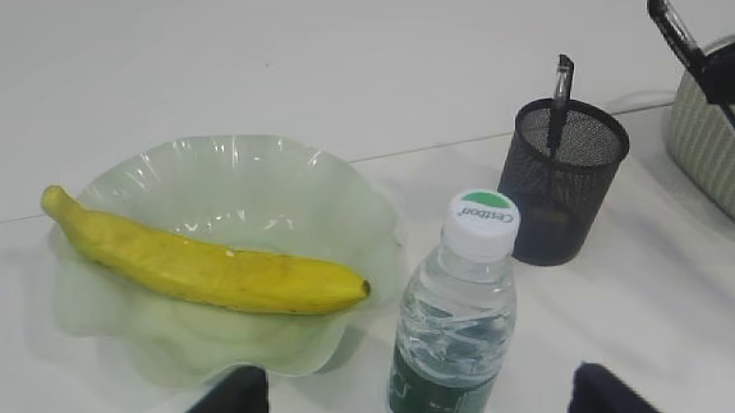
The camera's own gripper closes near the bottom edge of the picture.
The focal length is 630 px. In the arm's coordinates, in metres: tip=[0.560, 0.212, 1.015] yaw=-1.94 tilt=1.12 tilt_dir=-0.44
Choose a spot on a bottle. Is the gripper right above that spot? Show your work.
Bottle: pixel (455, 340)
Going straight down, the gripper lands: below the image
Gap right in the image ≈ 0.039 m
Gap up in the image ≈ 0.113 m
Image right, in the arm's axes = (cos(yaw), sin(yaw)) = (cos(-1.94), sin(-1.94)) = (-0.361, -0.933)
Image up, in the arm's axes = (-sin(yaw), cos(yaw)) = (0.933, -0.361)
Move = gap right * image right + gap up * image up = 0.039 * (-0.361, -0.933) + 0.113 * (0.933, -0.361) = (0.091, -0.077) m
Target = tip + move = (0.560, 0.212) + (0.091, -0.077) = (0.651, 0.135) m
Distance to move = sqrt(0.091^2 + (-0.077)^2) = 0.119 m
Lined up (within 0.02 m)? 0.119 >= 0.02, so no
